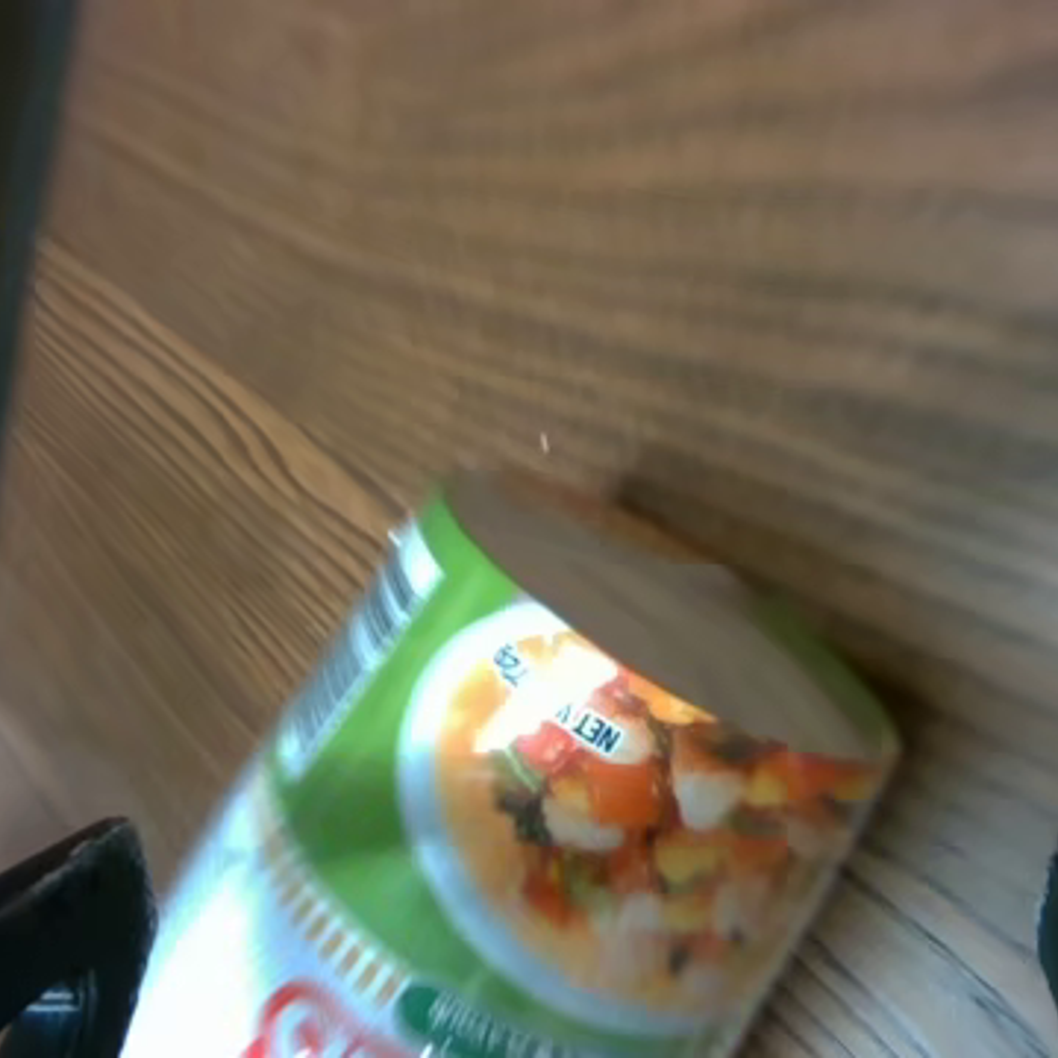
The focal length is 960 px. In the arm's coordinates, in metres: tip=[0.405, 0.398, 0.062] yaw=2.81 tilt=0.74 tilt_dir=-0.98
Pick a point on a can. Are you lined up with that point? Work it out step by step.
Can: at (512, 865)
Going straight down, the gripper lands at: (647, 845)
Gap right in the image: about -0.013 m
Gap up in the image: about -0.003 m
Image right, in the arm's axes = (cos(yaw), sin(yaw)) = (cos(2.81), sin(2.81)) = (-0.946, 0.326)
Image up, in the arm's axes = (-sin(yaw), cos(yaw)) = (-0.326, -0.946)
Move = gap right * image right + gap up * image up = -0.013 * (-0.946, 0.326) + (-0.003) * (-0.326, -0.946) = (0.013, -0.001) m
Target = tip + move = (0.405, 0.398) + (0.013, -0.001) = (0.418, 0.397) m
Length of the move = sqrt(0.013^2 + (-0.001)^2) = 0.013 m
Lined up (within 0.02 m)? 0.013 < 0.02, so yes
